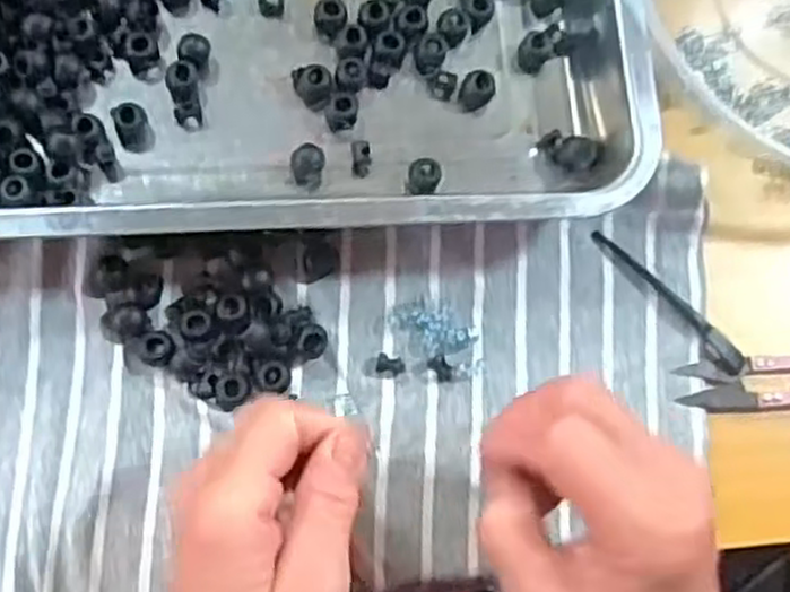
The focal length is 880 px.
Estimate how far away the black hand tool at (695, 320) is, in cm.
39.9
